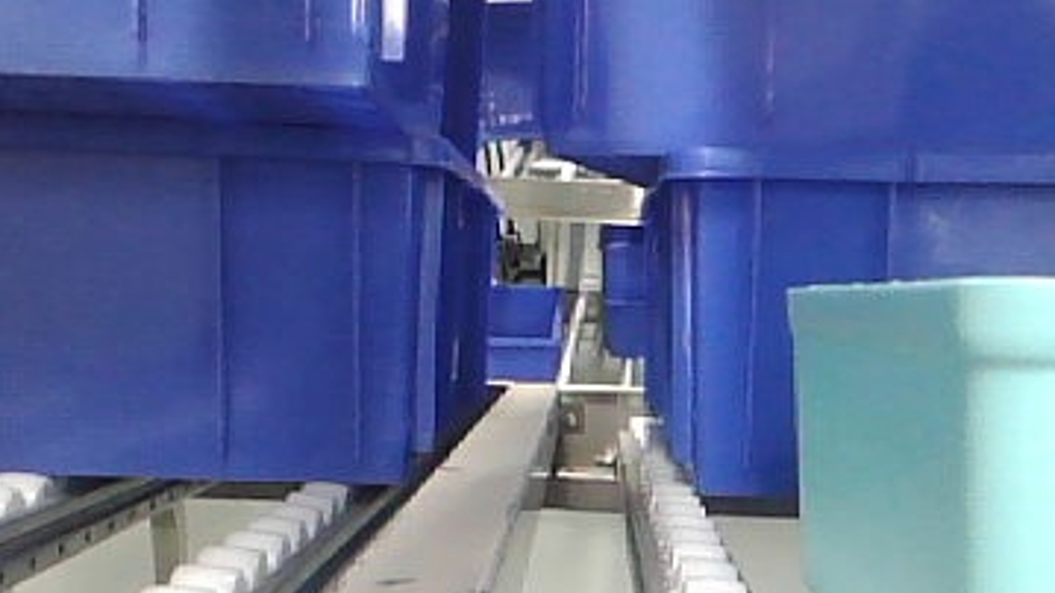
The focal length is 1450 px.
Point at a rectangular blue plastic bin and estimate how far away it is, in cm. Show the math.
Position in the image: (77, 295)
Edge pixels: (88, 471), (98, 122)
Apparent span = sqrt((98 - 88)^2 + (471 - 122)^2) = 349 px
Actual span: about 16.3 cm
Depth = focal length * actual span / apparent span = 1450 * 16.3 / 349 = 67.7 cm
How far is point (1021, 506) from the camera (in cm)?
29.1
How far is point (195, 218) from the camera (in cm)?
68.5
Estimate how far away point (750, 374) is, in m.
0.70
